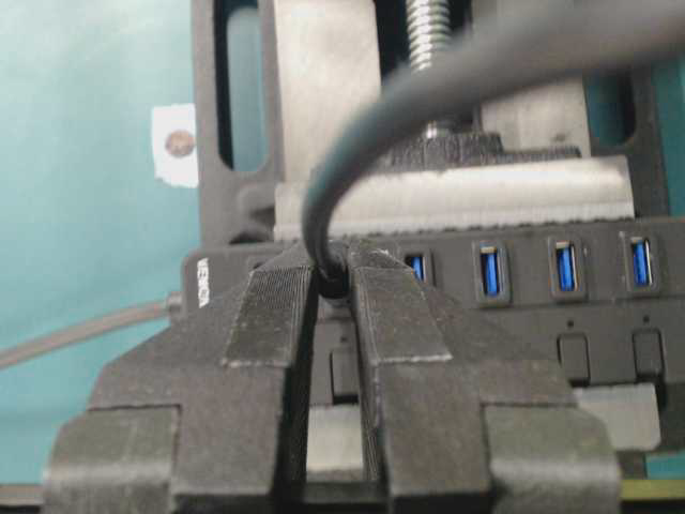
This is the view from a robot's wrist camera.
lens-to-pixel column 274, row 76 distance: 9.4 inches
spatial distance pixel column 274, row 76 to pixel column 678, row 348: 6.0 inches
viewer distance to pixel column 678, row 348: 7.4 inches
estimated depth of pixel column 650, row 114: 9.5 inches
sensor-to-pixel column 542, row 246 distance: 7.5 inches
spatial distance pixel column 576, row 102 to pixel column 130, row 272: 6.3 inches
true distance pixel column 542, row 246 to pixel column 652, row 452: 3.6 inches
